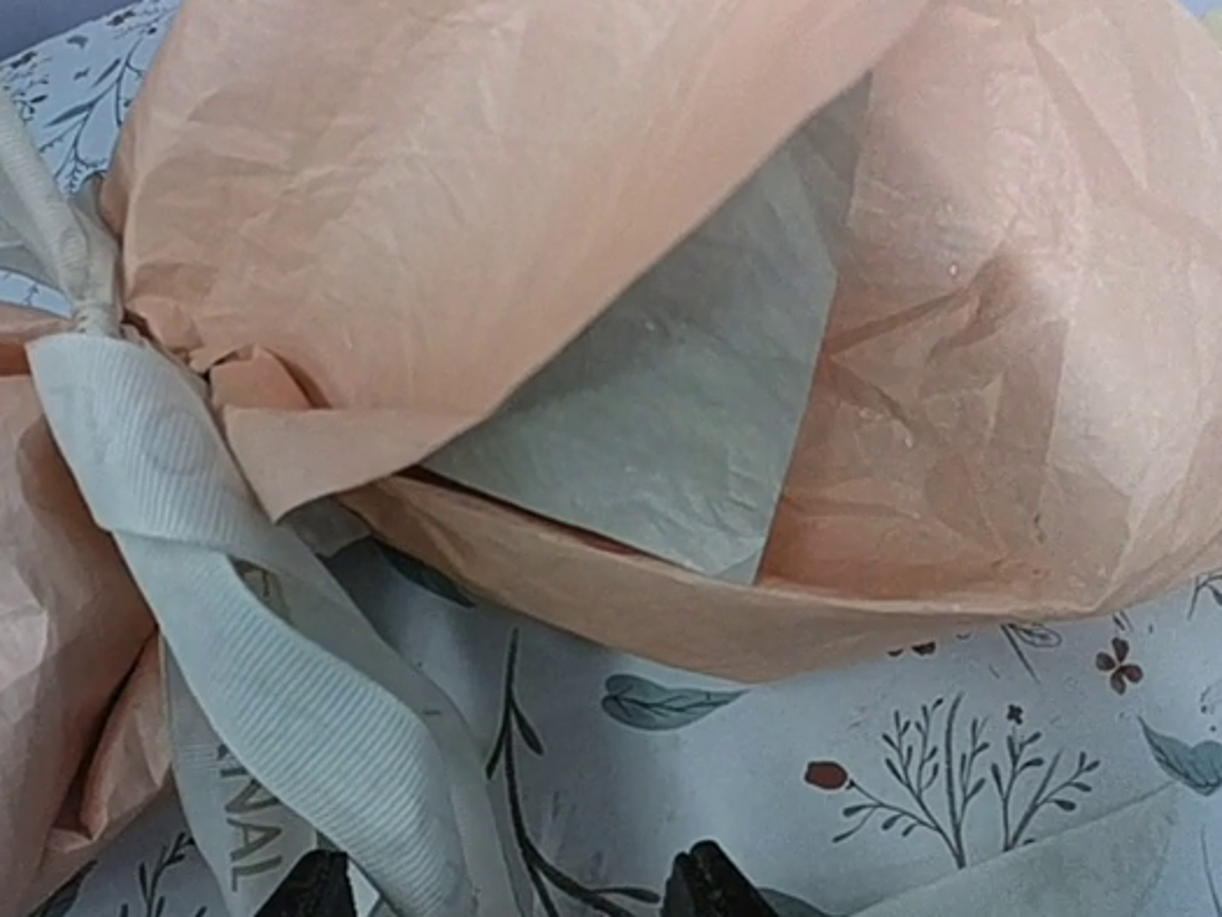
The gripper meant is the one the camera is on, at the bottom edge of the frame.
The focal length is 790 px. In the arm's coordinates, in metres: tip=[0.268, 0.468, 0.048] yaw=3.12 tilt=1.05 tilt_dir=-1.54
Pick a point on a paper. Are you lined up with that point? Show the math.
Paper: pixel (648, 436)
Where the gripper would land if it went straight down: (528, 902)
Gap right in the picture ≈ 0.020 m
Gap up in the picture ≈ 0.046 m
Picture right, in the arm's axes = (cos(yaw), sin(yaw)) = (cos(3.12), sin(3.12)) = (-1.000, 0.022)
Picture up, in the arm's axes = (-sin(yaw), cos(yaw)) = (-0.022, -1.000)
Move = gap right × picture right + gap up × picture up = 0.020 × (-1.000, 0.022) + 0.046 × (-0.022, -1.000) = (-0.021, -0.046) m
Target = tip + move = (0.268, 0.468) + (-0.021, -0.046) = (0.247, 0.422) m
Distance to move = √((-0.021)² + (-0.046)²) = 0.051 m
Lined up (within 0.02 m)? 0.051 ≥ 0.02, so no
